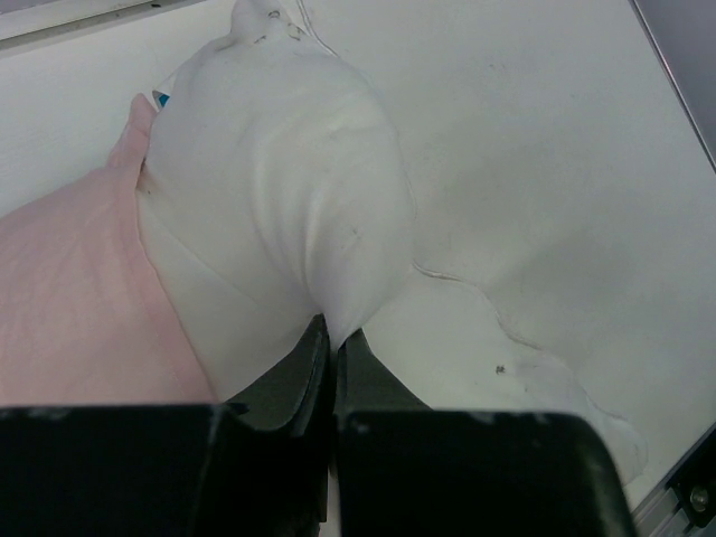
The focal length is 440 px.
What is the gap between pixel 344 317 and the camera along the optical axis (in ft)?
0.444

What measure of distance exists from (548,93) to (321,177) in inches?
19.11

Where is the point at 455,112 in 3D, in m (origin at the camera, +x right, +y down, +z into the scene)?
(0.111, -0.175, 0.492)

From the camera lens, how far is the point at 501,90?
517mm

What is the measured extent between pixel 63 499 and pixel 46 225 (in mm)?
331

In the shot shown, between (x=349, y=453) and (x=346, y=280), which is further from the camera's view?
(x=346, y=280)

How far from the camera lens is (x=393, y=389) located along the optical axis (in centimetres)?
8.4

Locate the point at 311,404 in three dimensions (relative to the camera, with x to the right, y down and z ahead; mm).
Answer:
(-8, 24, 77)

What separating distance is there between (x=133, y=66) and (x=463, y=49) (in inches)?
13.84

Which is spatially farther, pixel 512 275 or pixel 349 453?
pixel 512 275

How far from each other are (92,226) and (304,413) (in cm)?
27.3

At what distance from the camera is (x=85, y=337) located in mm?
275

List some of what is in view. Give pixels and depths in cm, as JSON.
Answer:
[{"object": "plump plain white stuffed pillow", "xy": [269, 200], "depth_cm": 17.1}]

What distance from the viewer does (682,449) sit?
538mm

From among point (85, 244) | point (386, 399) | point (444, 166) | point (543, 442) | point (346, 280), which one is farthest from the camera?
point (444, 166)

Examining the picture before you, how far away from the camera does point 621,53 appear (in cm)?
59.0

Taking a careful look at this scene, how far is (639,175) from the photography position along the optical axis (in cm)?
56.8

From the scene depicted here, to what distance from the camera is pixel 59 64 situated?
0.371 meters
